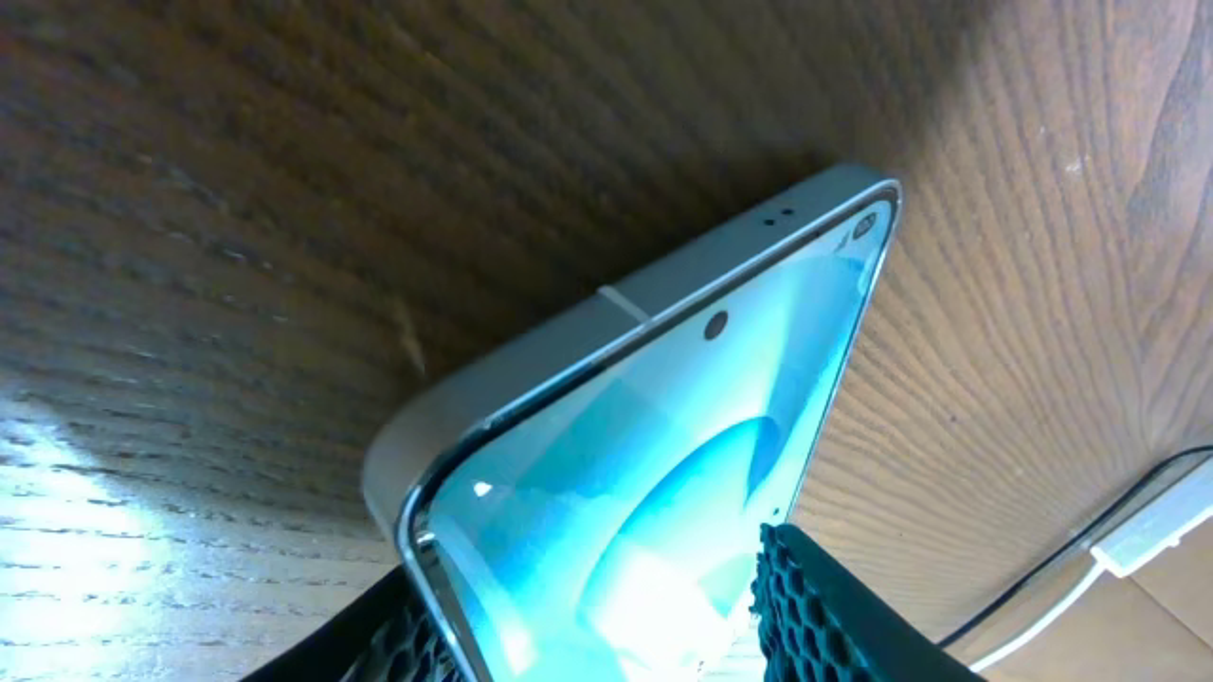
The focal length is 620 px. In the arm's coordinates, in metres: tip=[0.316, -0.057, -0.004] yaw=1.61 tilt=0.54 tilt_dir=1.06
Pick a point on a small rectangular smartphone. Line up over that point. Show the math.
Small rectangular smartphone: at (579, 476)
Spot straight below the gripper: (605, 560)
Error right in the picture ≈ -0.005 m
Error up in the picture ≈ 0.027 m
Picture right, in the arm's axes = (cos(yaw), sin(yaw)) = (cos(1.61), sin(1.61)) = (-0.039, 0.999)
Picture up, in the arm's axes = (-sin(yaw), cos(yaw)) = (-0.999, -0.039)
Move = error right * picture right + error up * picture up = -0.005 * (-0.039, 0.999) + 0.027 * (-0.999, -0.039) = (-0.027, -0.006) m
Target = tip + move = (0.316, -0.057) + (-0.027, -0.006) = (0.289, -0.063) m
Length of the move = sqrt((-0.027)^2 + (-0.006)^2) = 0.028 m
Lined up to begin with (within 0.02 m)? 0.028 >= 0.02, so no
